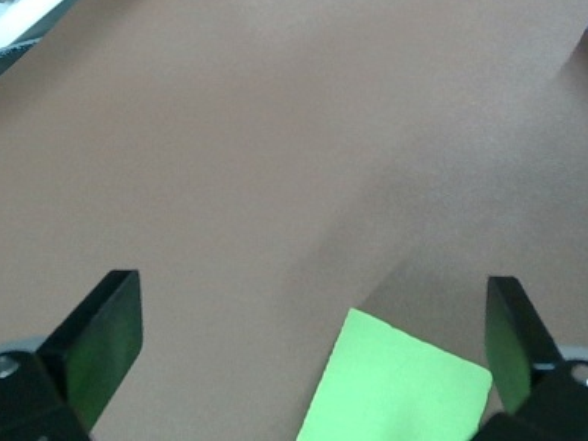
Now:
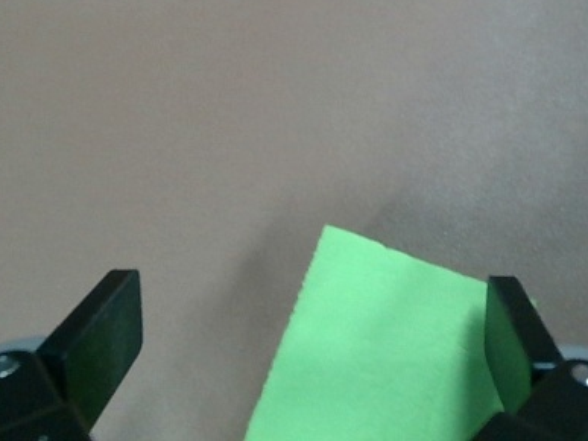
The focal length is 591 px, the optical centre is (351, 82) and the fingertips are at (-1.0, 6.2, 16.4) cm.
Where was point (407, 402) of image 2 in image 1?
out of view
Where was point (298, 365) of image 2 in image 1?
[325, 436]
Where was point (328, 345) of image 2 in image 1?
[354, 423]
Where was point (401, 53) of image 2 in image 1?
[413, 144]
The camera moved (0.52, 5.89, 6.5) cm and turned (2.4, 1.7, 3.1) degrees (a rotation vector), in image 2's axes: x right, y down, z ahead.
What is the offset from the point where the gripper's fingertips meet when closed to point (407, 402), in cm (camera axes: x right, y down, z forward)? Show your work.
In image 1: out of view, so can't triangulate
Depth by eye ~ 14.2 cm
Right of the camera = (x - centre x) * depth / focal length = (407 - 351) * 14.2 / 591 = 1.3 cm
Down from the camera = (y - centre y) * depth / focal length = (402 - 82) * 14.2 / 591 = 7.7 cm
From the fingertips = (right, down, depth) - fingertips = (1.3, 7.7, 14.2) - (-1.0, 6.2, 16.4) = (2.3, 1.5, -2.2) cm
Between the fingers? maybe
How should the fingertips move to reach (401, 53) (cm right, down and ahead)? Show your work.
In image 1: (413, 144)
Lens distortion: small
Without the rotation = (413, 144) rotated by (-2.4, -1.7, -3.1) degrees = (400, 166)
Shift in y = 166 - 53 = 113 px
Pixels from centre = 166 - 82 = 84 px
Depth = (focal length * move down - pixels from centre * move ahead) / shift = (591 * 5.89 - 84 * 6.5) / 113 = (3480.99 - 546) / 113 = 2934.99 / 113 = 26.0 cm
Right of the camera = (x - centre x) * depth / focal length = (401 - 351) * 26.0 / 591 = 2.2 cm
Down from the camera = (y - centre y) * depth / focal length = (53 - 82) * 26.0 / 591 = -1.3 cm
From the fingertips = (right, down, depth) - fingertips = (2.2, -1.3, 26.0) - (-1.0, 6.2, 16.4) = (3.2, -7.5, 9.6) cm
Between the fingers? no
